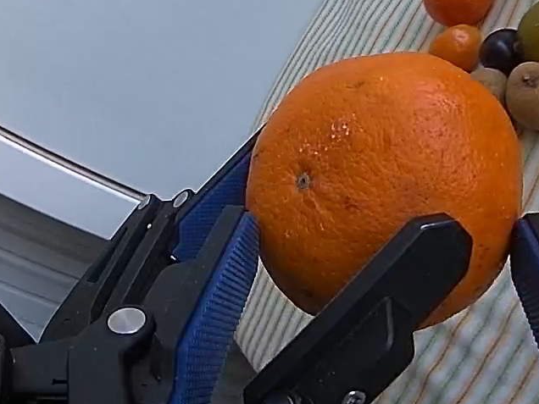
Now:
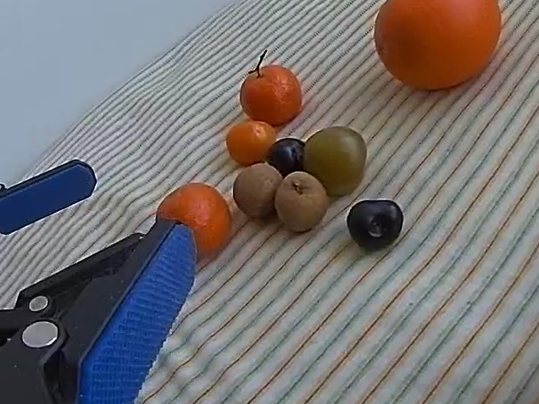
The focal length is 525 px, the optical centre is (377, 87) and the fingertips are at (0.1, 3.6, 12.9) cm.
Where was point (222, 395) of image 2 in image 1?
[513, 343]
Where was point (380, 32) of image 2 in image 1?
out of view
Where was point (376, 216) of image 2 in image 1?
out of view
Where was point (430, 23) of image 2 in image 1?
out of view
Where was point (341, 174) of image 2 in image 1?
out of view
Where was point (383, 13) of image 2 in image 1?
out of view
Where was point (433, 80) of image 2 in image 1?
out of view
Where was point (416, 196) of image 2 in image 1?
out of view
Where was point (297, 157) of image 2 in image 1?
[513, 48]
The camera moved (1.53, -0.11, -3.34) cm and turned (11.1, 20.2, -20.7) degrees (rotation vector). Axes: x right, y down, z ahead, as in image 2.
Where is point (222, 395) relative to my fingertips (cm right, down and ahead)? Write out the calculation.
Same point in image 1: (513, 343)
Lens distortion: too large to triangulate
Depth ≈ 18.4 cm
Right of the camera ≈ -6.5 cm
Down from the camera ≈ 12.8 cm
Offset = (right, down, depth) - fingertips = (-6.5, 12.8, 18.4) - (0.1, 3.6, 12.9) = (-6.6, 9.2, 5.5) cm
Between the fingers? no
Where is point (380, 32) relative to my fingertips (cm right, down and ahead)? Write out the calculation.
Same point in image 1: out of view, so can't triangulate
Depth ≈ 28.6 cm
Right of the camera = (x - centre x) * depth / focal length = (380 - 377) * 28.6 / 525 = 0.2 cm
Down from the camera = (y - centre y) * depth / focal length = (32 - 87) * 28.6 / 525 = -3.0 cm
Offset = (right, down, depth) - fingertips = (0.2, -3.0, 28.6) - (0.1, 3.6, 12.9) = (0.1, -6.6, 15.7) cm
Between the fingers? no
